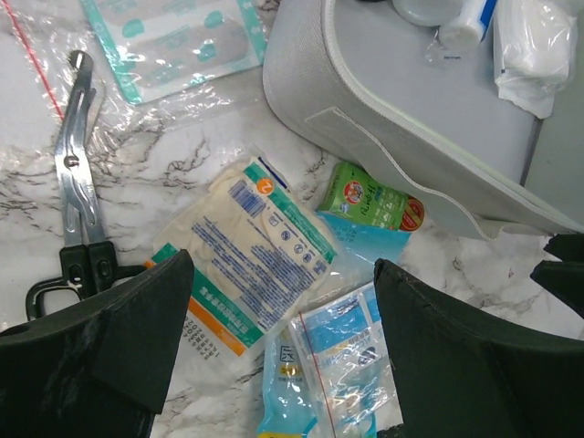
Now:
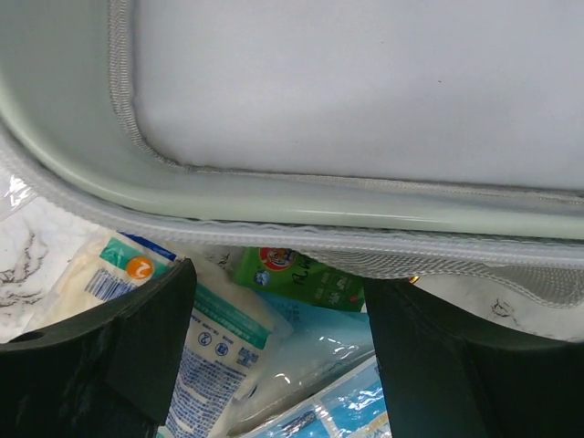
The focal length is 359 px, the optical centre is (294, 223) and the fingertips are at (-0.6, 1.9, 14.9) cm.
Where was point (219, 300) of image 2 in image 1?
[310, 225]
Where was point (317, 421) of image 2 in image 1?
[359, 307]
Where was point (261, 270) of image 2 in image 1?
[344, 202]
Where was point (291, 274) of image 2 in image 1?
[360, 207]
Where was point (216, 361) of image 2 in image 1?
[302, 265]
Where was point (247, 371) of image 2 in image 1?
[317, 277]
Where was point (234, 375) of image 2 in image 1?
[309, 277]
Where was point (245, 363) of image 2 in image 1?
[318, 271]
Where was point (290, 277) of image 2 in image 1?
[359, 209]
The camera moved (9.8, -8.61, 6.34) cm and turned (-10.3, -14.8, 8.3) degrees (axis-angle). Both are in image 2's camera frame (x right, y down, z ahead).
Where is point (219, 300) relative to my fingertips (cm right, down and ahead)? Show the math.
Match in image 1: (310, 225)
Lens distortion: small
Without the rotation = (310, 225) rotated by (10.3, 14.8, -8.3) degrees = (402, 149)
Shift in x = 402 - 219 = 183 px
Pixels from centre = 402 - 294 = 108 px
Depth = (focal length * move right - pixels from centre * move ahead) / shift = (359 * 9.8 - 108 * 6.34) / 183 = (3518.2 - 684.72) / 183 = 2833.48 / 183 = 15.5 cm
Right of the camera = (x - centre x) * depth / focal length = (219 - 294) * 15.5 / 359 = -3.2 cm
Down from the camera = (y - centre y) * depth / focal length = (300 - 223) * 15.5 / 359 = 3.3 cm
From the fingertips = (right, down, depth) - fingertips = (-3.2, 3.3, 15.5) - (-0.6, 1.9, 14.9) = (-2.6, 1.4, 0.6) cm
Between the fingers? maybe
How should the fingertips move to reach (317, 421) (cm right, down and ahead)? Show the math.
Match in image 1: (359, 307)
Lens distortion: small
Without the rotation = (359, 307) rotated by (10.3, 14.8, -8.3) degrees = (467, 227)
Shift in y = 227 - 421 = -194 px
Pixels from centre = 227 - 223 = 4 px
Depth = (focal length * move down - pixels from centre * move ahead) / shift = (359 * (-8.61) - 4 * 6.34) / (-194) = (-3090.99 - 25.36) / (-194) = -3116.35 / (-194) = 16.1 cm
Right of the camera = (x - centre x) * depth / focal length = (317 - 294) * 16.1 / 359 = 1.0 cm
Down from the camera = (y - centre y) * depth / focal length = (421 - 223) * 16.1 / 359 = 8.9 cm
From the fingertips = (right, down, depth) - fingertips = (1.0, 8.9, 16.1) - (-0.6, 1.9, 14.9) = (1.6, 7.0, 1.2) cm
Between the fingers? no
